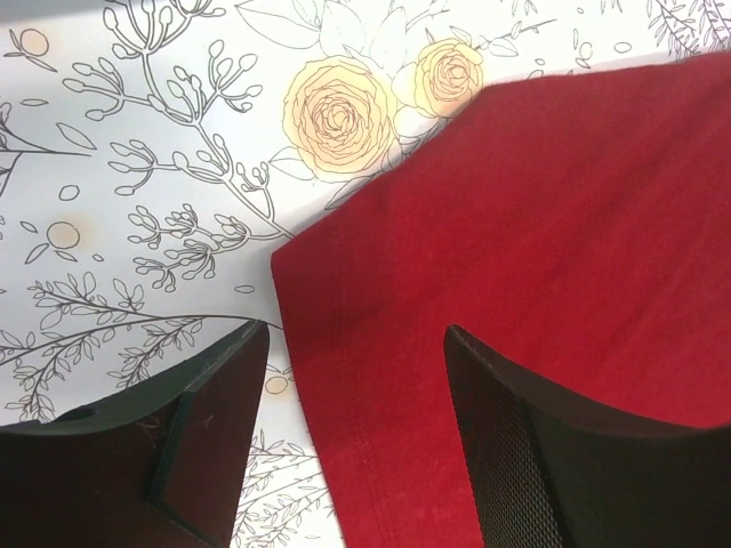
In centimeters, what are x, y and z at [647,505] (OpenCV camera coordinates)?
(3.3, 2.6, 5.0)

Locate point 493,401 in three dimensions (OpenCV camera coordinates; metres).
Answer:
(0.029, 0.026, 0.095)

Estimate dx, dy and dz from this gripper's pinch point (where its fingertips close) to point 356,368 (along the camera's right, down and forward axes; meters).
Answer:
(0.002, 0.019, 0.033)

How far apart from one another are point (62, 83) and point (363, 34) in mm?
92

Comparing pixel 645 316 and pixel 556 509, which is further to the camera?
pixel 645 316

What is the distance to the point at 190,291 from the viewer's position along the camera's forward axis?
0.16 meters

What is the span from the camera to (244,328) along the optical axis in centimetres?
13.7

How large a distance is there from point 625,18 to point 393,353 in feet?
0.51

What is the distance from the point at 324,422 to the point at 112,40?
6.03 inches

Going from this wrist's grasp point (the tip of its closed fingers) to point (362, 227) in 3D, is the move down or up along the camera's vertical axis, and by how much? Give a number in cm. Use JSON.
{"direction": "up", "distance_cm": 3.6}

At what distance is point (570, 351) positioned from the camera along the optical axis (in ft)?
0.68

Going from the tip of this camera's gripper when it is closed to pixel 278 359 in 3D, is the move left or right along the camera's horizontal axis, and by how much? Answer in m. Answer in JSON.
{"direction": "left", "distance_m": 0.029}

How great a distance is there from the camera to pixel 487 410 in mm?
99

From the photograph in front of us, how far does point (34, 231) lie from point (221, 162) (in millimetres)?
61

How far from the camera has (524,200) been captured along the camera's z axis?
17.8cm

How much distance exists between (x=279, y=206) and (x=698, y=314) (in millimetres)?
214

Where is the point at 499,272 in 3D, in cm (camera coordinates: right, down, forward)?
(5.9, -0.2, 18.5)

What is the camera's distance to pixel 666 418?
24.2 cm

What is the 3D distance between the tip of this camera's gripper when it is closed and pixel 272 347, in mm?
38

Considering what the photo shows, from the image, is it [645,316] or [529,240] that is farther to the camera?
[645,316]

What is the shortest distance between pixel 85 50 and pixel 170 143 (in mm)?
33

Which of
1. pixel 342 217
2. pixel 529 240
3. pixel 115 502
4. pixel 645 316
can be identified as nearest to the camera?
pixel 115 502

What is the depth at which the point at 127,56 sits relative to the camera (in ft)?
0.42

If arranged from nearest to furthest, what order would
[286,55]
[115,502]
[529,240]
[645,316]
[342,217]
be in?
1. [115,502]
2. [286,55]
3. [342,217]
4. [529,240]
5. [645,316]

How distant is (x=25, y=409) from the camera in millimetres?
153

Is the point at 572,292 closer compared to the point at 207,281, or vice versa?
the point at 207,281

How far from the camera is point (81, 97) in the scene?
12.9 cm
